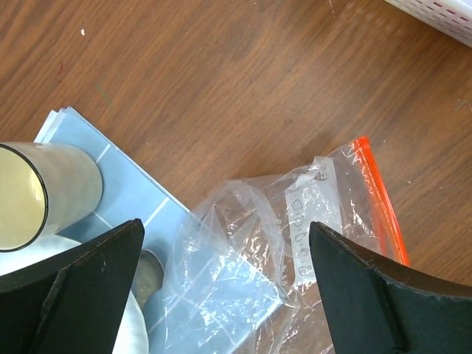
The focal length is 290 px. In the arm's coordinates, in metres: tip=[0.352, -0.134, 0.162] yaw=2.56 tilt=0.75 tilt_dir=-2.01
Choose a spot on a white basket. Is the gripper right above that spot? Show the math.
White basket: at (450, 16)
Where the gripper would land: (249, 188)
Error right in the picture ≈ 0.149 m
Error up in the picture ≈ 0.137 m
Picture right, in the arm's axes = (cos(yaw), sin(yaw)) = (cos(2.56), sin(2.56)) = (-0.836, 0.549)
Picture up, in the arm's axes = (-sin(yaw), cos(yaw)) = (-0.549, -0.836)
Move = error right * picture right + error up * picture up = 0.149 * (-0.836, 0.549) + 0.137 * (-0.549, -0.836) = (-0.200, -0.033) m
New position = tip + move = (0.352, -0.134) + (-0.200, -0.033) = (0.152, -0.167) m
Length of the move = sqrt((-0.200)^2 + (-0.033)^2) = 0.203 m
Lined up (within 0.02 m)? 0.203 >= 0.02, so no
